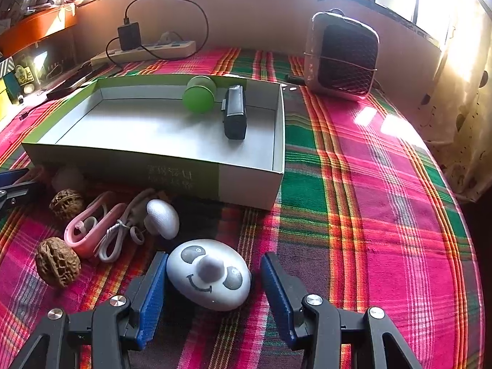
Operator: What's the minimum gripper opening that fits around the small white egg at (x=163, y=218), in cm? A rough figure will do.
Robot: Maybe 2 centimeters.
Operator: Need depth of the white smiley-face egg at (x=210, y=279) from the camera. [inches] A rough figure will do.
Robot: 4 inches, roughly.
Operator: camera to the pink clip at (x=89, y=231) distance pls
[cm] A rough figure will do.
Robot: It's about 13 centimeters away.
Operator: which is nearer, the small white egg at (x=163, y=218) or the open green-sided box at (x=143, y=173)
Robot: It's the small white egg.
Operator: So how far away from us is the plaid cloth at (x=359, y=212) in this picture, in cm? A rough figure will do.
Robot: It's roughly 15 centimeters from the lens.
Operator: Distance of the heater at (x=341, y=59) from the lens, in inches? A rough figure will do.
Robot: Close to 9 inches.
